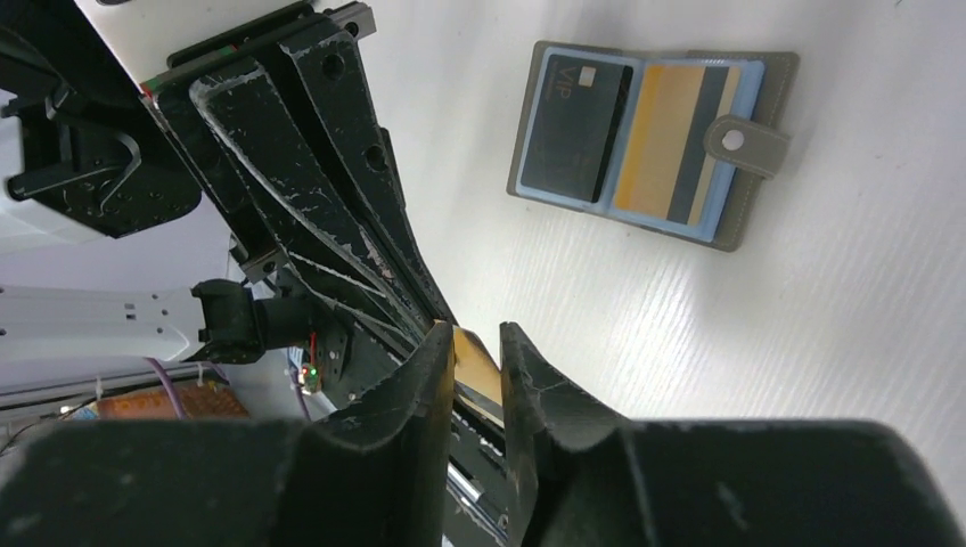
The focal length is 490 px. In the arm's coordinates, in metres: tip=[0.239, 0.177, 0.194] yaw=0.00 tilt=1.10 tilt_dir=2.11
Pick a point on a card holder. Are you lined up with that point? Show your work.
Card holder: pixel (676, 181)
Going straight down, the gripper lands at: (708, 300)
Error right in the picture ≈ -0.015 m
Error up in the picture ≈ 0.068 m
Picture right, in the arm's axes = (cos(yaw), sin(yaw)) = (cos(0.00), sin(0.00)) = (1.000, 0.000)
Picture up, in the arm's axes = (-sin(yaw), cos(yaw)) = (0.000, 1.000)
Move = error right × picture right + error up × picture up = -0.015 × (1.000, 0.000) + 0.068 × (0.000, 1.000) = (-0.015, 0.068) m
New position = tip + move = (0.239, 0.177) + (-0.015, 0.068) = (0.224, 0.245) m
Distance to move = √((-0.015)² + 0.068²) = 0.070 m
Lined up (within 0.02 m)? 0.070 ≥ 0.02, so no
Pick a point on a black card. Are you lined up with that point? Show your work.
Black card: pixel (581, 99)
Going straight down, the gripper lands at: (708, 300)
Error right in the picture ≈ -0.071 m
Error up in the picture ≈ 0.125 m
Picture right, in the arm's axes = (cos(yaw), sin(yaw)) = (cos(0.00), sin(0.00)) = (1.000, 0.000)
Picture up, in the arm's axes = (-sin(yaw), cos(yaw)) = (0.000, 1.000)
Move = error right × picture right + error up × picture up = -0.071 × (1.000, 0.000) + 0.125 × (0.000, 1.000) = (-0.071, 0.125) m
New position = tip + move = (0.239, 0.177) + (-0.071, 0.125) = (0.168, 0.302) m
Distance to move = √((-0.071)² + 0.125²) = 0.144 m
Lined up (within 0.02 m)? 0.144 ≥ 0.02, so no
